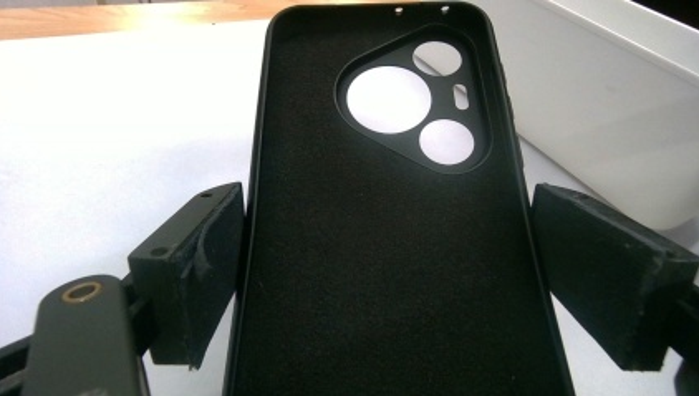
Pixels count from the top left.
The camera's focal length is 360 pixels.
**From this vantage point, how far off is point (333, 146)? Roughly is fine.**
10 centimeters

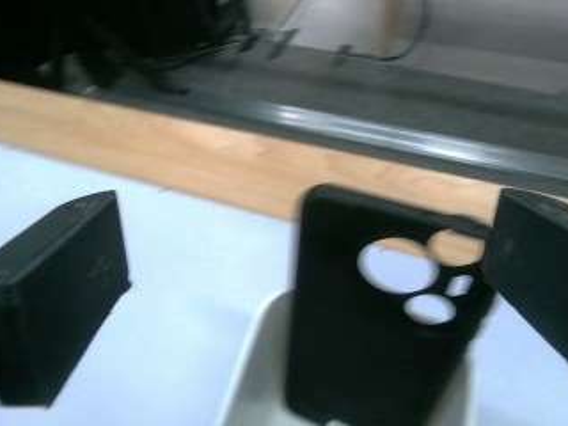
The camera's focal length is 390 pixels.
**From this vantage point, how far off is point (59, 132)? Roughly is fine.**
45 centimeters

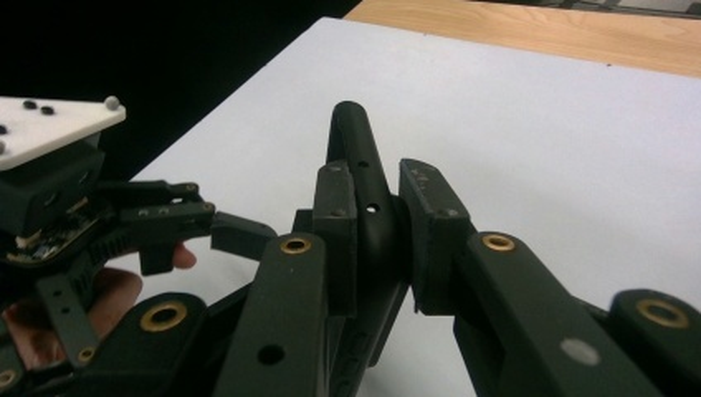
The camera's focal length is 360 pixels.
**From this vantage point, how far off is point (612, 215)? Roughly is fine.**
23 centimeters

